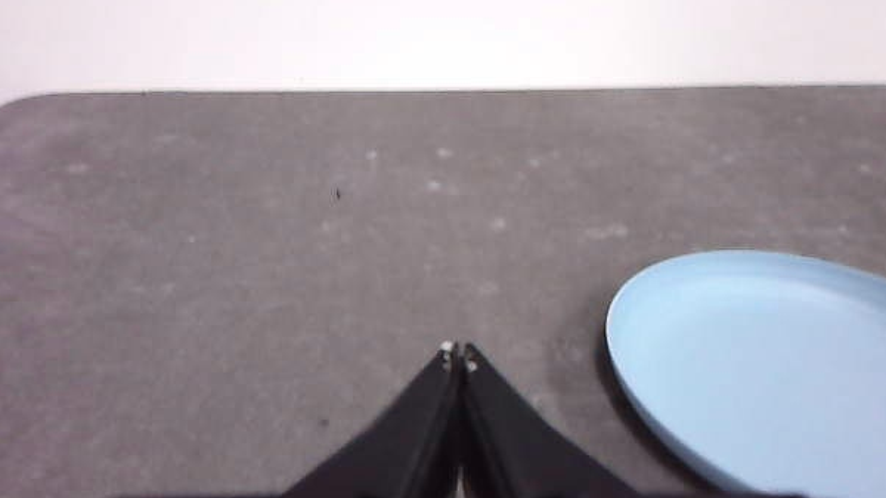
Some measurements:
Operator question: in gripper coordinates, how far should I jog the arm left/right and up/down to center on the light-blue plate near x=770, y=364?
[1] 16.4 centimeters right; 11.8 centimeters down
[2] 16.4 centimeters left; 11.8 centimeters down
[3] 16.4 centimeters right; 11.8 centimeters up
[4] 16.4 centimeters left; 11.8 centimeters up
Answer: 1
